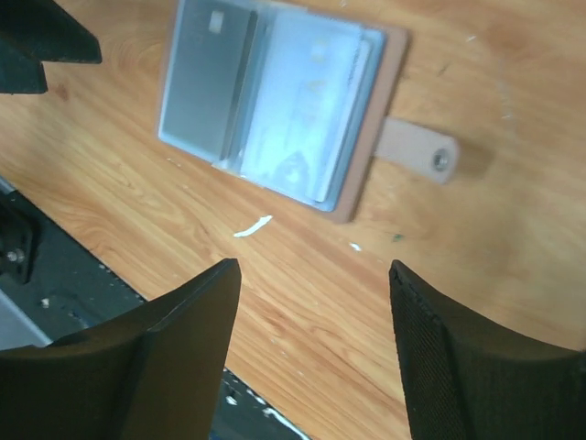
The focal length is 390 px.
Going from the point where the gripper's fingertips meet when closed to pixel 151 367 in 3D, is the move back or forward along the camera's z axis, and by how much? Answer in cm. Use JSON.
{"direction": "back", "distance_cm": 7.2}

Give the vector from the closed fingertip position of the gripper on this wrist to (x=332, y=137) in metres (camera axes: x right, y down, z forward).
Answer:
(0.015, -0.063, 0.058)

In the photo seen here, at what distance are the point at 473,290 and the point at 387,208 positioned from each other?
6.0cm

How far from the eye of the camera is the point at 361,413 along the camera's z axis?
0.24 m

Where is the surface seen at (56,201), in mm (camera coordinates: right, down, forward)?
(-210, -17, 368)

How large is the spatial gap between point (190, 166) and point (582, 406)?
265 mm

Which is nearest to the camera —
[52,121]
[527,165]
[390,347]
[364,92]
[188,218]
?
[527,165]

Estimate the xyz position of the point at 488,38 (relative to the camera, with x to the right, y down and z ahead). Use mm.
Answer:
(89, -82, 170)

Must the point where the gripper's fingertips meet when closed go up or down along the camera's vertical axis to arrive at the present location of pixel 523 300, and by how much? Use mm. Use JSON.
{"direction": "down", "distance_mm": 20}

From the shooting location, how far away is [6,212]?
1.301 ft

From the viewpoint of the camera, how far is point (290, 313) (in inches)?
10.04

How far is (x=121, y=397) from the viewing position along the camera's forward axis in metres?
0.07

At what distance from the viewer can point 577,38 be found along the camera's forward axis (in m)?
0.15

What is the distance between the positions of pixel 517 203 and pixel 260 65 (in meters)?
0.15

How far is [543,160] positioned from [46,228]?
0.41 metres

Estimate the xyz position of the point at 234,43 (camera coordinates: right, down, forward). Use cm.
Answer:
(-3.3, -10.1, 22.7)

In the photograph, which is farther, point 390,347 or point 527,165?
point 390,347

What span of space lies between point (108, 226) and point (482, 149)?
29.0 cm

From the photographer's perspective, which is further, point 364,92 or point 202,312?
point 364,92

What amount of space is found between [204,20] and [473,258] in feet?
0.66

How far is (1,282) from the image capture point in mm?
441

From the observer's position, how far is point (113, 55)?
11.70 inches

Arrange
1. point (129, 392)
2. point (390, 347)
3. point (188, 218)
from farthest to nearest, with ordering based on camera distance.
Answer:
point (188, 218) → point (390, 347) → point (129, 392)

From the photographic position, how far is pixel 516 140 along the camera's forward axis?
0.17 m

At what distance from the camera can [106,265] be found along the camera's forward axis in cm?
34.7

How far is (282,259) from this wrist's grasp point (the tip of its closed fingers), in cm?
10.3

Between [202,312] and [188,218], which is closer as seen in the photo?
[202,312]
